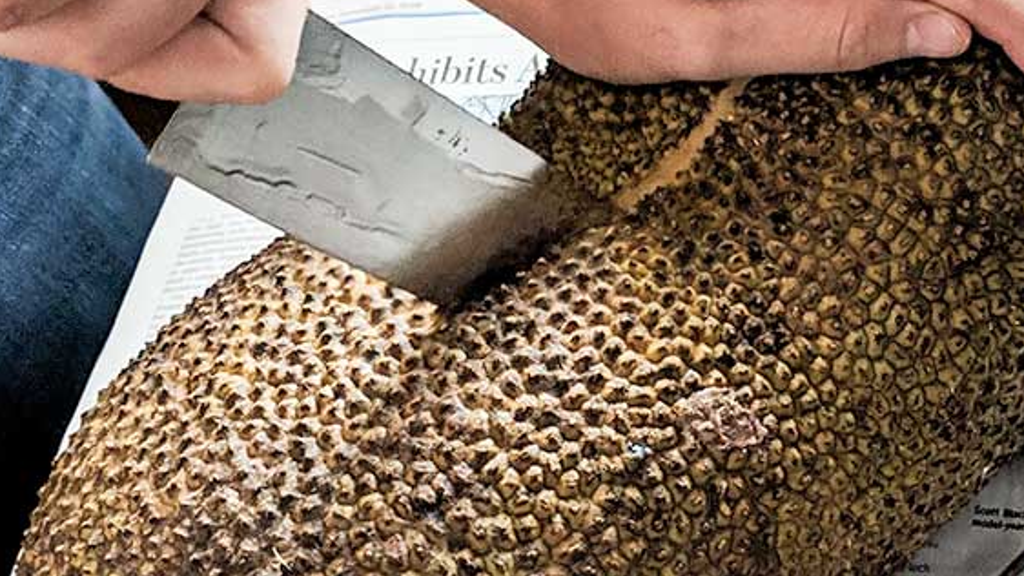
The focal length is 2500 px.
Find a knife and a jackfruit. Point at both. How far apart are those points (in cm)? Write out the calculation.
Knife: pixel (376, 170), depth ≈ 70.9 cm
Jackfruit: pixel (571, 463), depth ≈ 71.3 cm
Gap across the image ≈ 10.0 cm
Depth gap = 71.3 - 70.9 = 0.4 cm
Straight-line distance = √(gap across the image² + depth gap²) = √(10.0² + 0.4²) = 10.0 cm
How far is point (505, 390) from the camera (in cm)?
72.3
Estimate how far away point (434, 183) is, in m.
0.727
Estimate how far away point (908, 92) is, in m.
0.738
